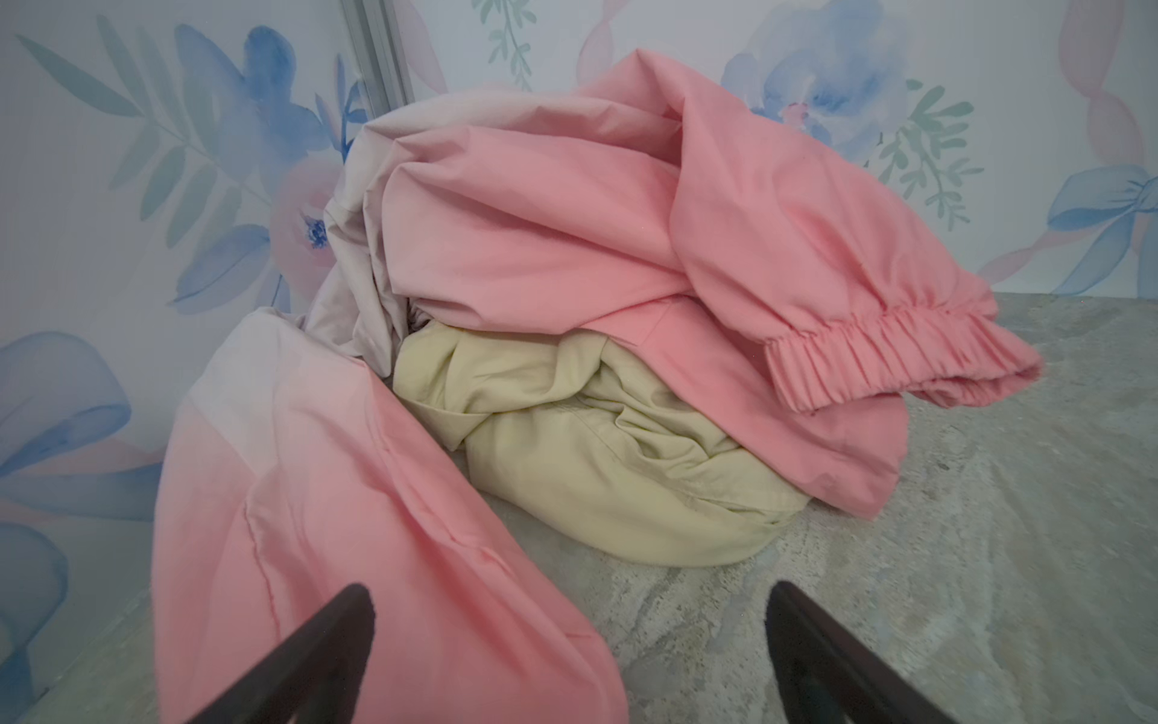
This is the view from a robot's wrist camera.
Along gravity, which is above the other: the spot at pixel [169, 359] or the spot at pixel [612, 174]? the spot at pixel [612, 174]
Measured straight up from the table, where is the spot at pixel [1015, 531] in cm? 0.0 cm
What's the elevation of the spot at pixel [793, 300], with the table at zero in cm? 11.9 cm
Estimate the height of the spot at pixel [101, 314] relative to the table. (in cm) 10.8 cm
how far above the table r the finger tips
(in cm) 10.1 cm
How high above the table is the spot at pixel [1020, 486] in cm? 0.0 cm
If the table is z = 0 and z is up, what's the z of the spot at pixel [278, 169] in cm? 14.6 cm
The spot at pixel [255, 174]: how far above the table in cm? 14.7 cm
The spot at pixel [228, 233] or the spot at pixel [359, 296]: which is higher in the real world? the spot at pixel [228, 233]
